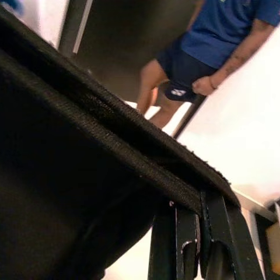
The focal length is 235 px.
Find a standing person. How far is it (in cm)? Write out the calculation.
Position in the image: (218, 34)
Endpoints: (188, 29), (234, 71)
Size in the image = √((234 − 188)² + (71 − 29)²) = 62 px
Actual size ≈ 26.1 cm
Distance from the camera = focal length × actual size ÷ size in the image = 235 × 26.1 ÷ 62 = 98.9 cm
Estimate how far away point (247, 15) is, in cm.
87.2
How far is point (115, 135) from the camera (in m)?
0.07
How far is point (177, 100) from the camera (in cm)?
112.7
